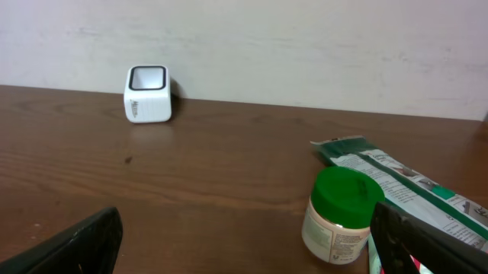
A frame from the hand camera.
the green lid at x=348, y=193 from gripper fingertips (centimetres):
17.4
